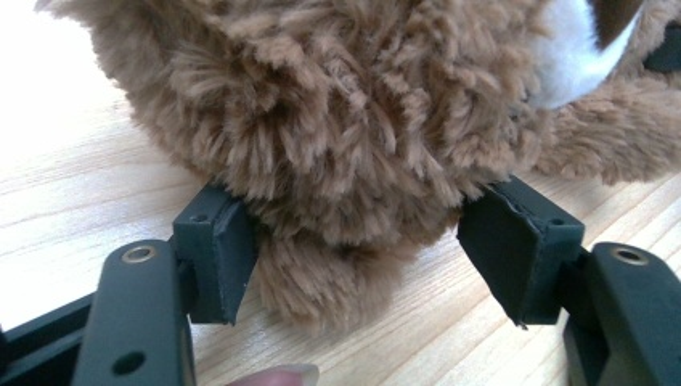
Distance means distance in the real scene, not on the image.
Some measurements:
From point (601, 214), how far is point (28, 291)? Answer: Around 241 mm
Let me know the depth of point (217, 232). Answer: Around 72 mm
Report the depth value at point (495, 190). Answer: Around 84 mm
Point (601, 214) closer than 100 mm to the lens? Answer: No
